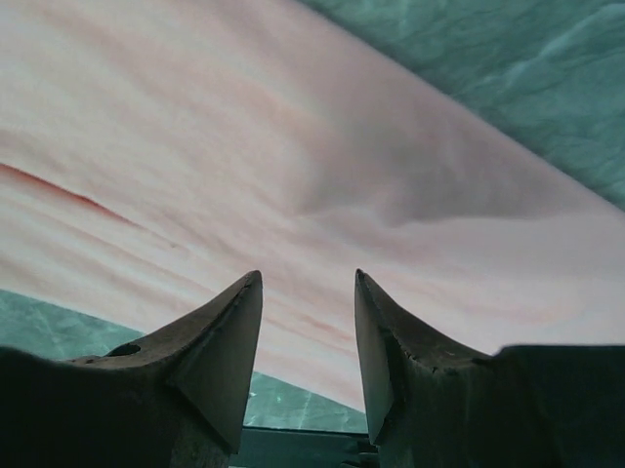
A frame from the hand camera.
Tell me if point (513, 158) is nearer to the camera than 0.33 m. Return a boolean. true
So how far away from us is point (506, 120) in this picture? 0.127 m
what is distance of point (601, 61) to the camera 0.111 m
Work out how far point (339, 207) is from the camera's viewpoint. 0.164 m
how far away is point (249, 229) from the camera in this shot 0.181 m
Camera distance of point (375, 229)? 0.169 m
